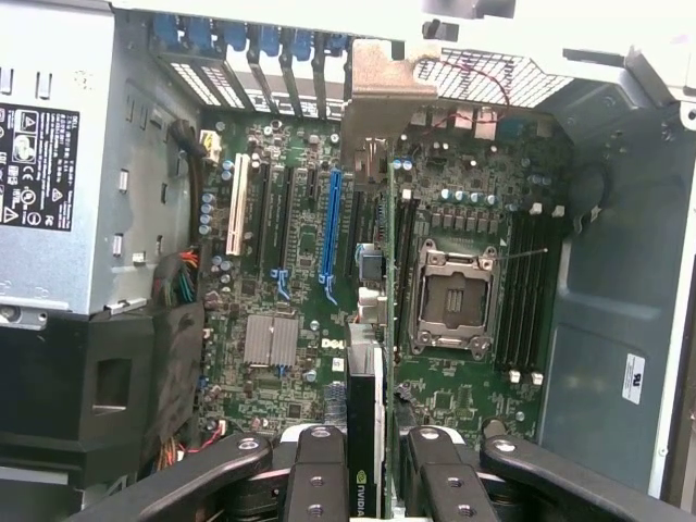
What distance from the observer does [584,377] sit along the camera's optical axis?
330 mm

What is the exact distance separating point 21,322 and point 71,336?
0.029 m

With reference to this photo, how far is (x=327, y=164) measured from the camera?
37.3cm

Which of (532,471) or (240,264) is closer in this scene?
(532,471)

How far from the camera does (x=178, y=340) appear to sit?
0.300m

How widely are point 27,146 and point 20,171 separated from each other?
0.55 inches

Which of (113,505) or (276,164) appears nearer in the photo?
(113,505)

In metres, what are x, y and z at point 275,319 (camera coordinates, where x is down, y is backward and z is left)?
(0.046, -0.373, 0.062)

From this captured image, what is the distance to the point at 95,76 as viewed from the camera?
0.227 m

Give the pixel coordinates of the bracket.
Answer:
(381, 94)

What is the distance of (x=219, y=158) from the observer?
1.217 feet

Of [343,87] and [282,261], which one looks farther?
[282,261]

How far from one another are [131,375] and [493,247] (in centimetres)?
29.9

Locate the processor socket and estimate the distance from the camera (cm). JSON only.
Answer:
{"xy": [451, 298], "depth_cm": 38.0}

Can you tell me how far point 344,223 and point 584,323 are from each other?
21.3 centimetres

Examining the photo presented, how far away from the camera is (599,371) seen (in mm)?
313

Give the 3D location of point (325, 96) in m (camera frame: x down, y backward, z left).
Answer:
(-0.125, -0.314, 0.016)

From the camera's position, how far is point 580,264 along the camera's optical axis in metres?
0.357

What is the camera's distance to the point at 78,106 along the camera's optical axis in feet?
0.743
